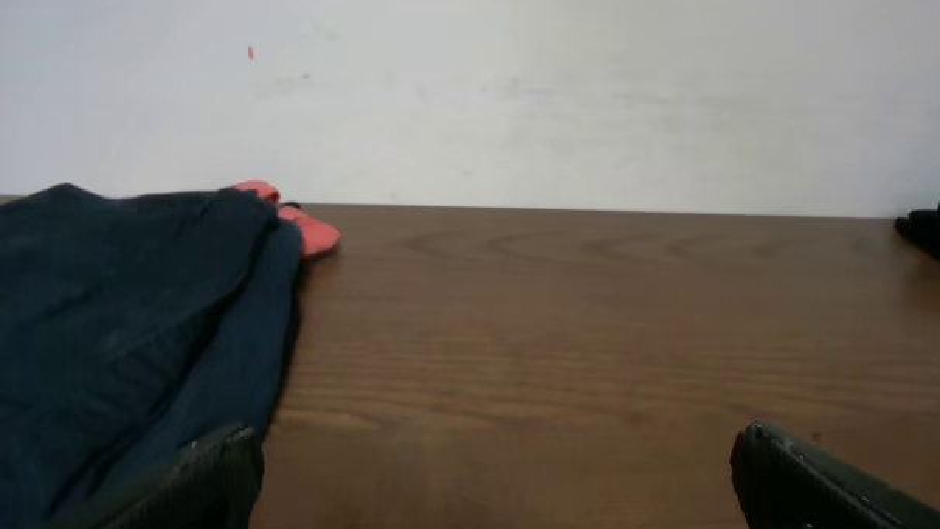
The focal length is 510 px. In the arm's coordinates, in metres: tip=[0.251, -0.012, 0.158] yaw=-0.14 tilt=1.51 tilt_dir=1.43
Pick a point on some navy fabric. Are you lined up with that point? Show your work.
Navy fabric: at (146, 280)
Where the gripper would land, going straight down: below the image
Offset right in the image ~ -0.249 m
Offset up in the image ~ 0.248 m
Image right, in the arm's axes = (cos(yaw), sin(yaw)) = (cos(-0.14), sin(-0.14)) = (0.990, -0.140)
Image up, in the arm's axes = (-sin(yaw), cos(yaw)) = (0.140, 0.990)
Move = offset right * image right + offset up * image up = -0.249 * (0.990, -0.140) + 0.248 * (0.140, 0.990) = (-0.212, 0.280) m
Target = tip + move = (0.251, -0.012) + (-0.212, 0.280) = (0.039, 0.268) m
Distance to move = sqrt((-0.212)**2 + 0.280**2) = 0.351 m
Lined up (within 0.02 m)? 0.351 >= 0.02, so no
